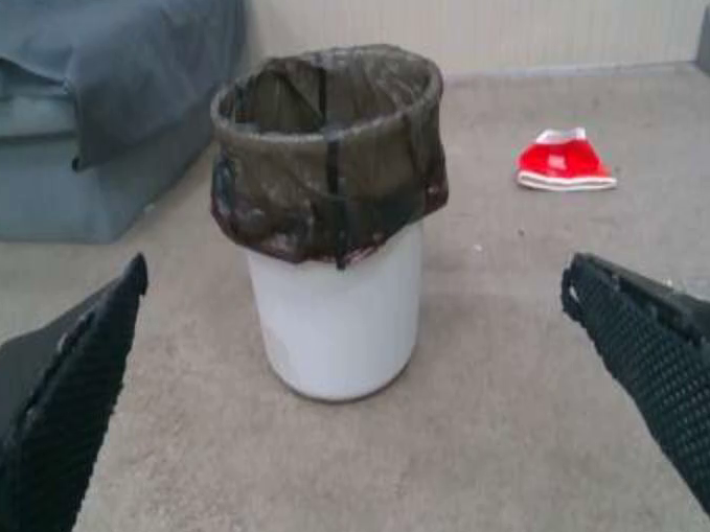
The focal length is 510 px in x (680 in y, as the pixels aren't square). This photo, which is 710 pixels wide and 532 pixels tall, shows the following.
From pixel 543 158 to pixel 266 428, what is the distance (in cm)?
69.4

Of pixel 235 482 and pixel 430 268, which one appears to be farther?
pixel 430 268

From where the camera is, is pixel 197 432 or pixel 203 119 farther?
pixel 203 119

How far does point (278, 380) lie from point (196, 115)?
796 millimetres

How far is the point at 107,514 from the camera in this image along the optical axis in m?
0.514

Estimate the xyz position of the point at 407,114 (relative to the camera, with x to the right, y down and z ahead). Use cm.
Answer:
(4.9, -10.9, 50.3)

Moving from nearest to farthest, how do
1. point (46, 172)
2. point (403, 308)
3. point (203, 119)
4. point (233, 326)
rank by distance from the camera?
point (403, 308)
point (233, 326)
point (46, 172)
point (203, 119)

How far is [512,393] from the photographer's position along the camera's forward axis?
0.608m

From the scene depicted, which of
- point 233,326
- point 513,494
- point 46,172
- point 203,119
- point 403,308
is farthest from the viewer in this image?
point 203,119

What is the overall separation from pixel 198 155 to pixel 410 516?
970 millimetres

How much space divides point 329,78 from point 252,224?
0.235 metres

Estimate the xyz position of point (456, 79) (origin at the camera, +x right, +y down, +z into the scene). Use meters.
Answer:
(0.294, -0.410, 1.550)

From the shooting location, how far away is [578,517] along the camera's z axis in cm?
48.7

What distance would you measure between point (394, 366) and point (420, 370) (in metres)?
0.039

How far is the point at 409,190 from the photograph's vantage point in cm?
54.2

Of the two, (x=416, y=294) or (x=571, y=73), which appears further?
(x=571, y=73)

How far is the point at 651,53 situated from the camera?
4.920 ft

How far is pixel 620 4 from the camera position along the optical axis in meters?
1.457

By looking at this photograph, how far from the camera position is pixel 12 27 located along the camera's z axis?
94.5 cm

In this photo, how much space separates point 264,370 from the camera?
0.666 m

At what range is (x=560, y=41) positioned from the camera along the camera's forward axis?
4.961ft

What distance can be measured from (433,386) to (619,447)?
193 mm

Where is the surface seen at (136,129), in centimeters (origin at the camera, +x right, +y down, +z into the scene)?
(-42.9, -20.0, 97.5)
